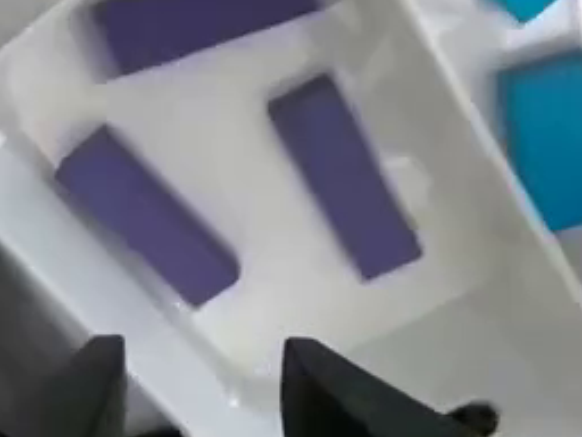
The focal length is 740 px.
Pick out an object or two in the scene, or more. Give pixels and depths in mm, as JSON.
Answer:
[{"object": "white bin", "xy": [485, 262], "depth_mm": 302}]

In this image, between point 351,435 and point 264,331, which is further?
point 264,331

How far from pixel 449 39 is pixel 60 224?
0.149 m

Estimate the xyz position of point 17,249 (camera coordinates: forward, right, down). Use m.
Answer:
(0.225, -0.088, 0.010)

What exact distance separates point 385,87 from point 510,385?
110 millimetres

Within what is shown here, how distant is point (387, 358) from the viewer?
306 mm

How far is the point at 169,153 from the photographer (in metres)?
0.271

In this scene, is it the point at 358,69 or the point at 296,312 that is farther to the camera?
the point at 296,312

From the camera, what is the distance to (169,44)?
0.793 feet

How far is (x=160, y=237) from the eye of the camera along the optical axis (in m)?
0.270

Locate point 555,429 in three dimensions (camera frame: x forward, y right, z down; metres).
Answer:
(0.249, 0.081, 0.066)

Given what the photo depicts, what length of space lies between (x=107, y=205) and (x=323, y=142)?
3.15 inches

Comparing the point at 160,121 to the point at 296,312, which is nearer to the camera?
the point at 160,121

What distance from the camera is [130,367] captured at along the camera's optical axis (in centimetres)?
25.5

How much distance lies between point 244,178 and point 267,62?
0.044 meters

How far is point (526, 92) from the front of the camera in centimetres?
26.1

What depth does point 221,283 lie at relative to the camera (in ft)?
0.919

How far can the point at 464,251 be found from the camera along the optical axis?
300 millimetres
